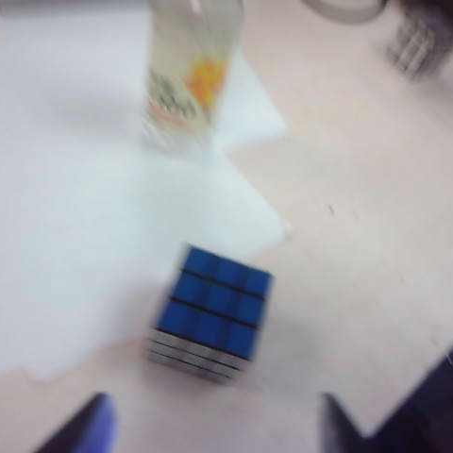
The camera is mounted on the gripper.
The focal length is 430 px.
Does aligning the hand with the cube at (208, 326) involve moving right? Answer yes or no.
No
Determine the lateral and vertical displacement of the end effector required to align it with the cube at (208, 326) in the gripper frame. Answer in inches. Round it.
You'd move 1 in left and 3 in down.
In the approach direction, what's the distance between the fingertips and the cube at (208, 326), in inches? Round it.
That'd be 4 in.
